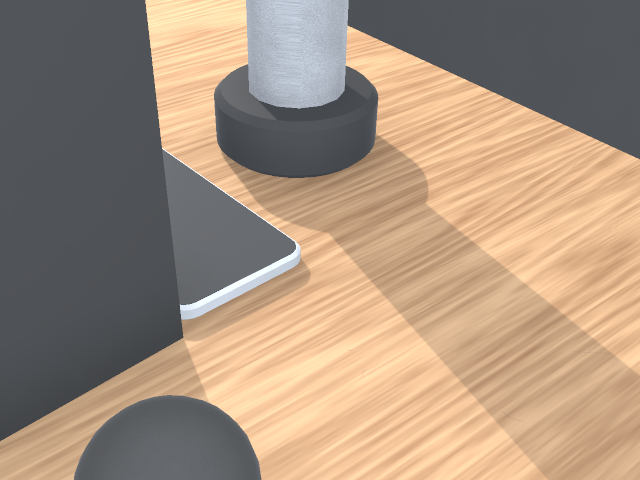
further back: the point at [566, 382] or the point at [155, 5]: the point at [155, 5]
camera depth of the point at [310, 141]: 0.407 m
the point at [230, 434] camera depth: 0.219 m
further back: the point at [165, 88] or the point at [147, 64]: the point at [165, 88]
